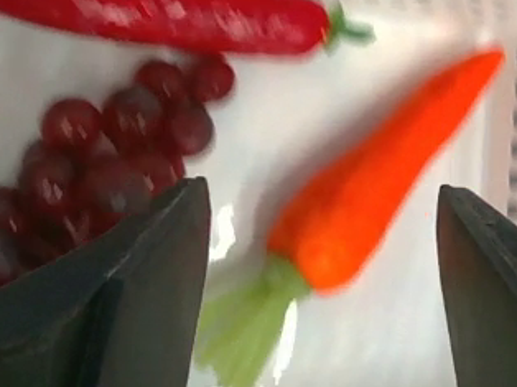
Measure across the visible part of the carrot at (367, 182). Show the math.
True size ≈ 17.1 cm
Endpoints: (219, 369), (466, 58)
Apparent size = √((466 − 219)² + (369 − 58)²) = 397 px
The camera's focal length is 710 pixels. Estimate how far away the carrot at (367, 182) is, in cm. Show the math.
Distance = focal length × true size / apparent size = 710 × 17.1 / 397 = 30.6 cm
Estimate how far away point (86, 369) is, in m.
0.074
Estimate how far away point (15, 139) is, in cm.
25.8
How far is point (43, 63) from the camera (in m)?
0.262
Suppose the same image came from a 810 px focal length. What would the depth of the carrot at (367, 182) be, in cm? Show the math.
Distance = focal length × true size / apparent size = 810 × 17.1 / 397 = 34.9 cm
